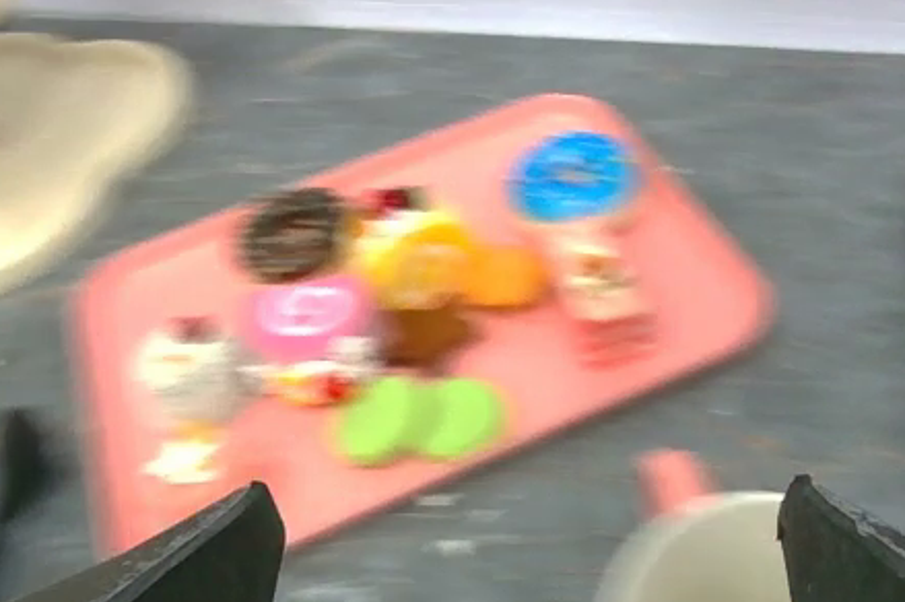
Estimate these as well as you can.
If a scanner moves across this frame right to left, which of the small brown pastry at column 295, row 231 or the blue donut gets scanned earlier?
the blue donut
Which way should the camera pan to bring the small brown pastry at column 295, row 231 to the middle of the frame: left or right?
left
If the image is cropped to the columns between its right edge and the pink swirl pastry at column 295, row 318's center, is the blue donut's center inside the crop?
yes
If an object at the centre and the pink tray at column 174, row 277 were listed from right to left, would the pink tray at column 174, row 277 be listed before or after the centre object?
after
Hit the pink swirl pastry at column 295, row 318 from its right side, as seen in the image: would it move toward the picture's middle?
no
Would cropping away the right half of this picture keep the part of the pink tray at column 174, row 277 in view?
yes
